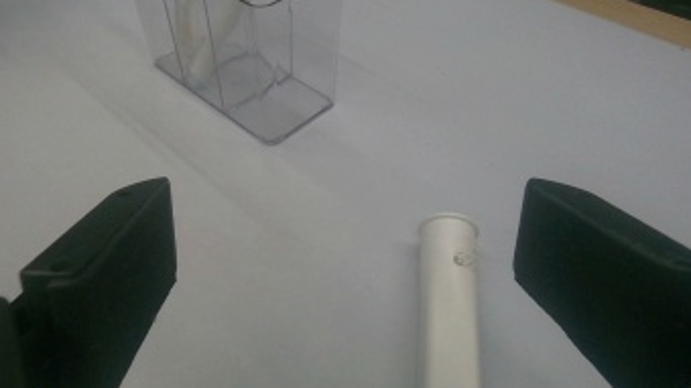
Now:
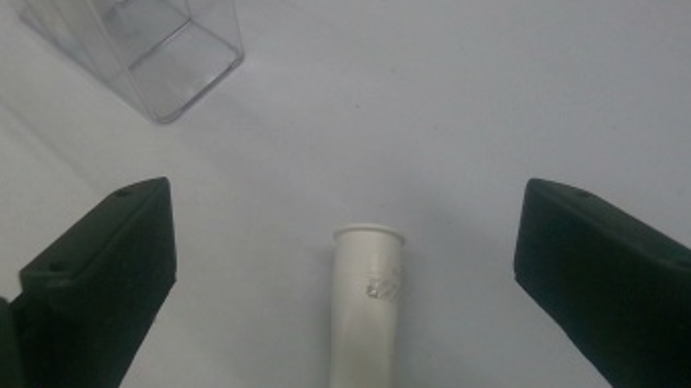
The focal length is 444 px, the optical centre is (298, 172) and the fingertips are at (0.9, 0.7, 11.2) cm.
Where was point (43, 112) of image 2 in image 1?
[173, 131]
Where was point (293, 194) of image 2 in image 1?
[378, 202]
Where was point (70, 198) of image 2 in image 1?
[195, 194]
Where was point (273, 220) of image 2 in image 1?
[363, 220]
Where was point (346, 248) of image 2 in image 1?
[433, 231]
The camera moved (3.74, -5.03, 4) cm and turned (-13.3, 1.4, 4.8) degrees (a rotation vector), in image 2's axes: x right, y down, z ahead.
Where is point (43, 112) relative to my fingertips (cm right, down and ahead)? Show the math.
In image 1: (173, 131)
Lens distortion: small
Corrected for the turn = (173, 131) rotated by (13.3, -1.4, -4.8) degrees = (147, 34)
Shift in x = 147 - 43 = 104 px
Pixels from centre = 147 - 298 = -151 px
Depth = (focal length × move right - pixels from centre × move ahead) / shift = (444 × 3.74 - (-151) × 4) / 104 = (1660.56 - (-604)) / 104 = 2264.56 / 104 = 21.8 cm
Right of the camera = (x - centre x) × depth / focal length = (43 - 298) × 21.8 / 444 = -12.5 cm
Down from the camera = (y - centre y) × depth / focal length = (112 - 172) × 21.8 / 444 = -2.9 cm
Offset = (right, down, depth) - fingertips = (-12.5, -2.9, 21.8) - (0.9, 0.7, 11.2) = (-13.4, -3.6, 10.6) cm
Between the fingers? no
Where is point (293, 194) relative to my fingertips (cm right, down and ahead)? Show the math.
In image 1: (378, 202)
Lens distortion: small
Corrected for the turn = (378, 202) rotated by (13.3, -1.4, -4.8) degrees = (366, 92)
Shift in y = 92 - 194 = -102 px
Pixels from centre = 92 - 172 = -80 px
Depth = (focal length × move down - pixels from centre × move ahead) / shift = (444 × (-5.03) - (-80) × 4) / (-102) = (-2233.32 - (-320)) / (-102) = -1913.32 / (-102) = 18.8 cm
Right of the camera = (x - centre x) × depth / focal length = (293 - 298) × 18.8 / 444 = -0.2 cm
Down from the camera = (y - centre y) × depth / focal length = (194 - 172) × 18.8 / 444 = 0.9 cm
Offset = (right, down, depth) - fingertips = (-0.2, 0.9, 18.8) - (0.9, 0.7, 11.2) = (-1.1, 0.2, 7.6) cm
Between the fingers? no
